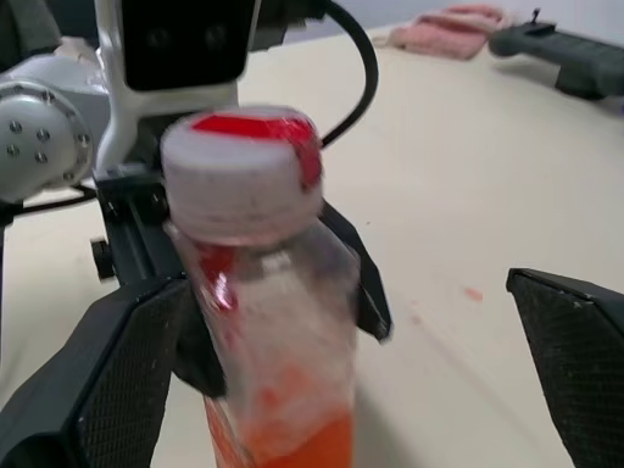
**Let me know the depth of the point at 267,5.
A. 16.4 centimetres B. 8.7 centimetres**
A

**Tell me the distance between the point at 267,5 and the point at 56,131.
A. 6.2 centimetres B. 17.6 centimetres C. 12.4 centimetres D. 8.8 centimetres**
C

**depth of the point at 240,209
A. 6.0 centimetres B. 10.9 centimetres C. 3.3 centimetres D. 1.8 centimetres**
B

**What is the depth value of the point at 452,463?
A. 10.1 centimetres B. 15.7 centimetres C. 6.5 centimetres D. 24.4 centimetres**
D

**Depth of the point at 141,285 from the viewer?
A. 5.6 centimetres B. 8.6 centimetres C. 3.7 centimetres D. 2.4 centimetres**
B

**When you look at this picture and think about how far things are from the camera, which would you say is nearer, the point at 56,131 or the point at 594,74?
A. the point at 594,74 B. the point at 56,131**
B

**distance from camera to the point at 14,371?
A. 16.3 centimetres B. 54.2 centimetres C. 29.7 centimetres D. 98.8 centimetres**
C

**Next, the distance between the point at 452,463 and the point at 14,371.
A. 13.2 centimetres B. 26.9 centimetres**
B

